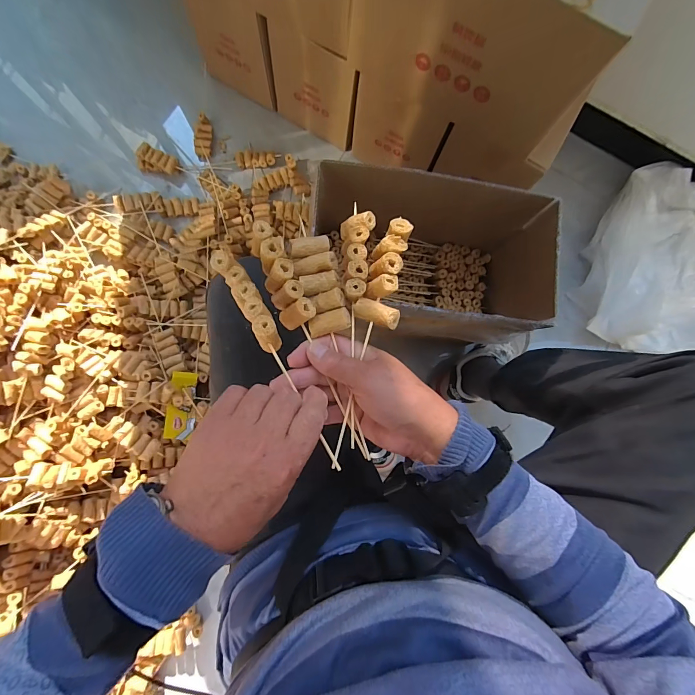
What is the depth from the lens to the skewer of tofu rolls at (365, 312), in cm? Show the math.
Edge pixels: (362, 212), (357, 448)
Physical span across the view: about 21.3 cm
Apparent span = sqrt((362 - 357)^2 + (448 - 212)^2) = 236 px
Focal length: about 350 px
Distance from the camera = focal length * physical span / apparent span = 350 * 21.3 / 236 = 31.6 cm
